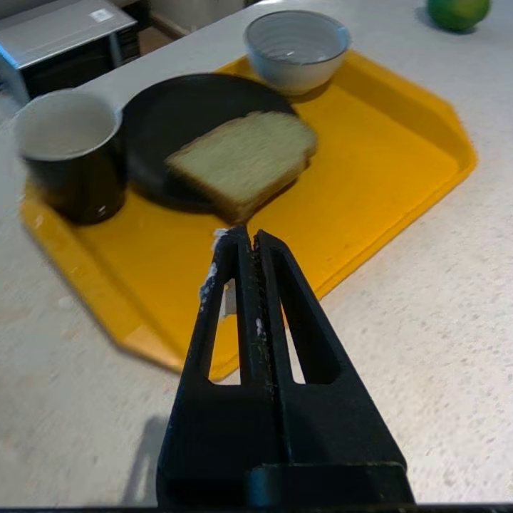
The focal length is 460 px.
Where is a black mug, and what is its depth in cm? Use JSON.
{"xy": [70, 122], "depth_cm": 43.3}
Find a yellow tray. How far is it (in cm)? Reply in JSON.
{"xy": [393, 159], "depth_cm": 49.8}
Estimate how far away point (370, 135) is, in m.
0.52
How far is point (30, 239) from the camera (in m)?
0.42
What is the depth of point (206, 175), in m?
0.44
